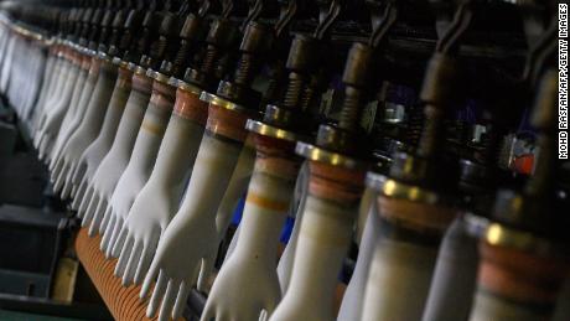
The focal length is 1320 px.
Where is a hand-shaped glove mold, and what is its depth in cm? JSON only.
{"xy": [159, 190], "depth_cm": 241.9}
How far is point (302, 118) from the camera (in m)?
2.087
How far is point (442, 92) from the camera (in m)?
1.782
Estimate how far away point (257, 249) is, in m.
2.068
